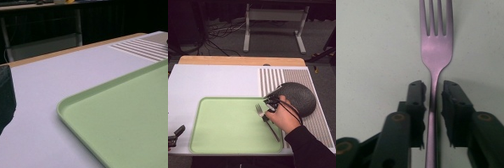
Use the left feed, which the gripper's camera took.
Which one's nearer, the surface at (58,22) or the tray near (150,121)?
The tray near (150,121)
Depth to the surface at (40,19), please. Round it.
184 cm
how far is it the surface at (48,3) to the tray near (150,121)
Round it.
141 cm
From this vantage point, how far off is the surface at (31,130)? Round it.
26 cm
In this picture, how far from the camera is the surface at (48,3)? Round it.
143 cm
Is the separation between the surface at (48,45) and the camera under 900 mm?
No
